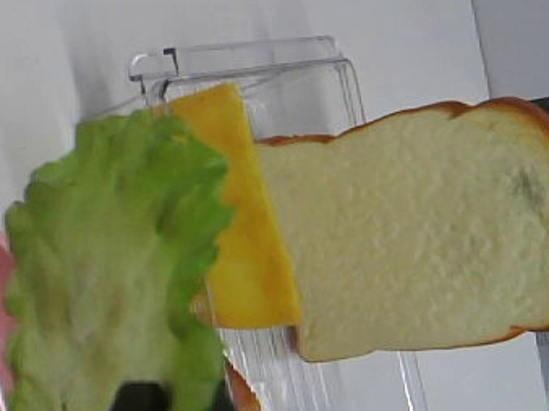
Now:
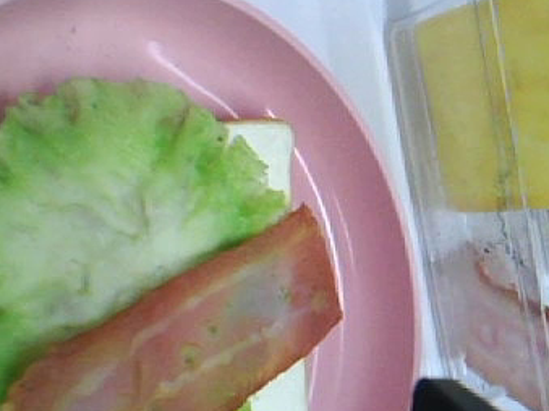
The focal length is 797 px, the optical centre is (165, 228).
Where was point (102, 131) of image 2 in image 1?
out of view
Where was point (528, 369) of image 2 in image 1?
out of view
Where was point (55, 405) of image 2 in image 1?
out of view
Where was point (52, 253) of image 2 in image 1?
out of view
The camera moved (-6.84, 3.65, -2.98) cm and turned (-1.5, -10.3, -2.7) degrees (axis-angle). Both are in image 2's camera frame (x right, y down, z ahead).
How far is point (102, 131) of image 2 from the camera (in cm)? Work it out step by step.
In image 1: out of view, so can't triangulate
Estimated depth ≈ 22.3 cm
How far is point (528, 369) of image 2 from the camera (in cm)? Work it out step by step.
In image 1: out of view, so can't triangulate
Estimated depth ≈ 31.2 cm
